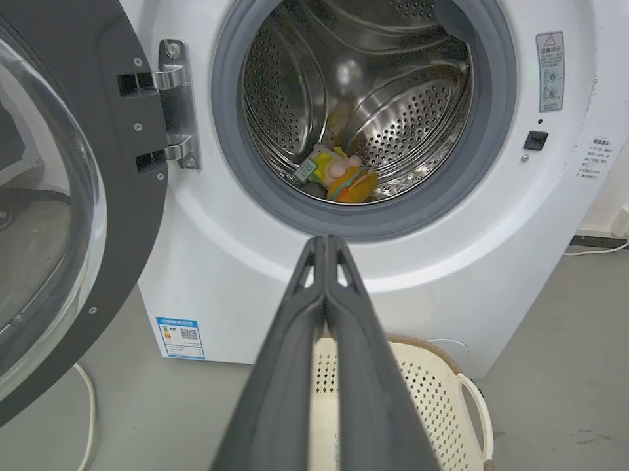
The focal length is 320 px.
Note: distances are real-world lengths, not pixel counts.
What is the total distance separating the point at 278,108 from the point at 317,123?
0.306 feet

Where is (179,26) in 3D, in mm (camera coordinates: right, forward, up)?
(-137, 323, 213)

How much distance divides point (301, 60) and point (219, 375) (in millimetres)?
655

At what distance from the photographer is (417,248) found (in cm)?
45.4

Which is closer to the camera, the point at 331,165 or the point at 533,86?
the point at 533,86

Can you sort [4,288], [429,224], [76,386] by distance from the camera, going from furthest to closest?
[76,386] → [429,224] → [4,288]

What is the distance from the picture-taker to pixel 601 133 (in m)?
0.327

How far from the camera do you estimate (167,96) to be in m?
0.354

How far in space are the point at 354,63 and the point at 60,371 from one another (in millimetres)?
690

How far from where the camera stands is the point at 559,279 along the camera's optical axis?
0.889m

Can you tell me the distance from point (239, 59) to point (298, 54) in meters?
0.387

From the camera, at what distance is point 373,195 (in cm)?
72.4

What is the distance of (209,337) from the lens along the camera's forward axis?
56.7cm

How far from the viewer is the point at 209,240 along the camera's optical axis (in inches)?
17.63

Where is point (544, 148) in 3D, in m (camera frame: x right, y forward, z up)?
(0.275, 0.361, 0.105)

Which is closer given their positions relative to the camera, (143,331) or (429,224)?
(429,224)

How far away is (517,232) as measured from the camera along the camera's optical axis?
15.94 inches

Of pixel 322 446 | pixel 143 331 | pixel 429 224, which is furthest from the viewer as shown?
pixel 143 331

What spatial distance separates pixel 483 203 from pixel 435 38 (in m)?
0.414

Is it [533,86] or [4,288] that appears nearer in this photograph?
[4,288]

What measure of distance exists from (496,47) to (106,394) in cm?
77.6

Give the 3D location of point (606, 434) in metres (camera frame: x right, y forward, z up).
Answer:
(0.539, 0.545, -0.371)

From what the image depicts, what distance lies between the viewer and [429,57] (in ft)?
2.108
